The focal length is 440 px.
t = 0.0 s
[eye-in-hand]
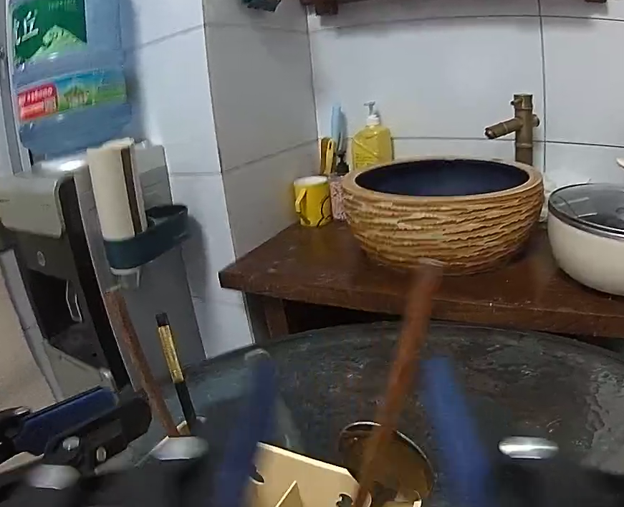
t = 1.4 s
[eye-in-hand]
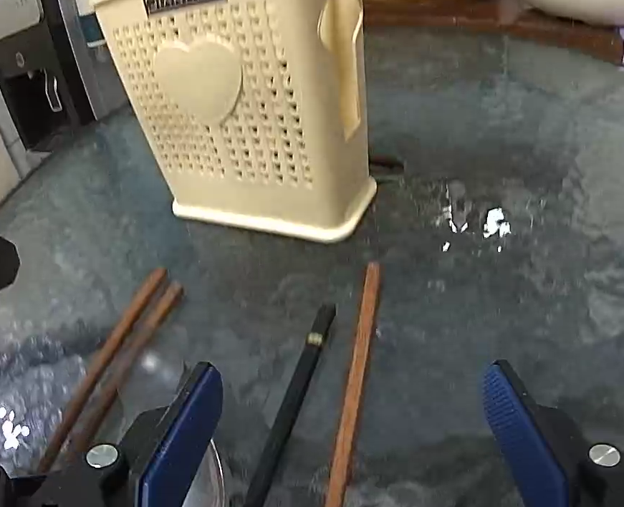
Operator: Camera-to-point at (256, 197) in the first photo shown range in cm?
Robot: approx. 97.0 centimeters
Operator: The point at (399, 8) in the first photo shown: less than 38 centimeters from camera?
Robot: no
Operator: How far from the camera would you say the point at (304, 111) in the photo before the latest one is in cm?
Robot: approx. 110.0 centimeters
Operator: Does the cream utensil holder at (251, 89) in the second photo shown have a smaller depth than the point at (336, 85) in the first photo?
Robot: yes
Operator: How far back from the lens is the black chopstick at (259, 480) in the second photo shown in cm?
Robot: approx. 15.2 centimeters
